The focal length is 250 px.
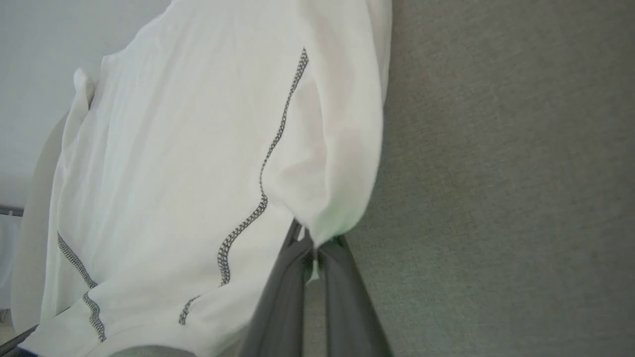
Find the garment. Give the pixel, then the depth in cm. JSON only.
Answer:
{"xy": [208, 148], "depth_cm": 19.8}

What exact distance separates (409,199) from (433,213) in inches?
0.53

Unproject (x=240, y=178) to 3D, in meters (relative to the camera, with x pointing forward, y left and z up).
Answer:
(0.171, 0.053, 0.000)

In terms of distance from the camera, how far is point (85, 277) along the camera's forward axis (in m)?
0.240

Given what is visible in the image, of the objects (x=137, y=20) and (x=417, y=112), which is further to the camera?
(x=137, y=20)

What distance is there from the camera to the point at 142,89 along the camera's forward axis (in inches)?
11.01

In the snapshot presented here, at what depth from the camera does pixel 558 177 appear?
9.9 cm

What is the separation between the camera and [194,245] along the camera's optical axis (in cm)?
17.3

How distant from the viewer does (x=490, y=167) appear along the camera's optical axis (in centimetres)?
11.1

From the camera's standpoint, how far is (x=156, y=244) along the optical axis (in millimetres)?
197

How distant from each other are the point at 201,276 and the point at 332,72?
154mm

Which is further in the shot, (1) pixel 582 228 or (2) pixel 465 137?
(2) pixel 465 137

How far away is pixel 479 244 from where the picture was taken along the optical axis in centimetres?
10.8

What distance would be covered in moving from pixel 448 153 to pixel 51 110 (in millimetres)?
1044

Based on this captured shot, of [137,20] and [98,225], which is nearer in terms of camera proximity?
[98,225]

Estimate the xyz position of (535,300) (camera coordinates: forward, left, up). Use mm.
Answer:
(96, -90, -50)

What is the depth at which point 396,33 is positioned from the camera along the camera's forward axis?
149 mm

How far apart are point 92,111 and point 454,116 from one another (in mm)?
451
